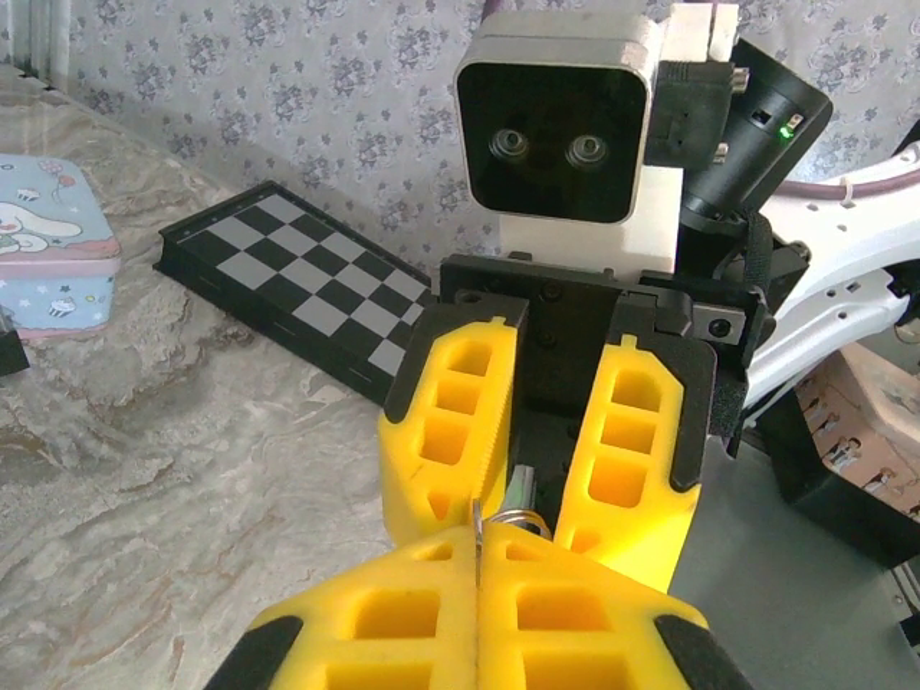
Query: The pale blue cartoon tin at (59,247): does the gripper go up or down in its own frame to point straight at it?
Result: down
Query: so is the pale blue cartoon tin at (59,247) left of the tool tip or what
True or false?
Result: true
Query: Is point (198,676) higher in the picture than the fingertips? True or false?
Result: false
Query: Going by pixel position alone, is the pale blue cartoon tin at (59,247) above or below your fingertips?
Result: above
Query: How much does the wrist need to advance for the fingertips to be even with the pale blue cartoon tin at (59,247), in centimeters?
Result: 30.9
